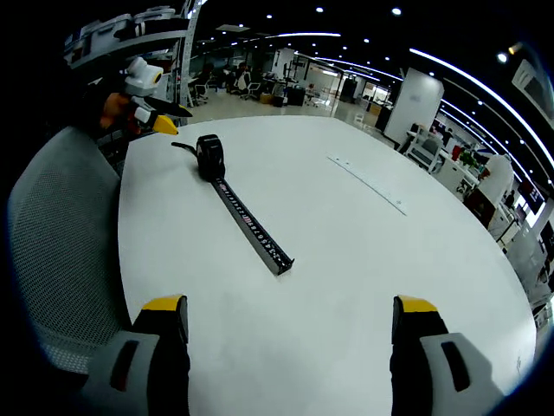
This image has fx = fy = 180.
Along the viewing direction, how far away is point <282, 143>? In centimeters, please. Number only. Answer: 57.8
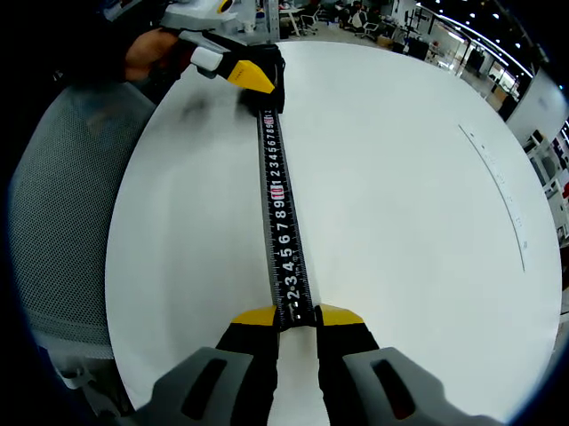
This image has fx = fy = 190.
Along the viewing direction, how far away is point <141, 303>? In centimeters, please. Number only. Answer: 12.4
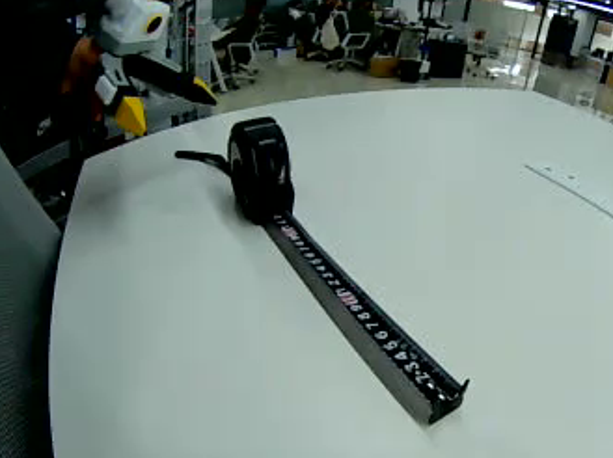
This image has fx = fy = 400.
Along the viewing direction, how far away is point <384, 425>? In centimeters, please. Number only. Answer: 19.2
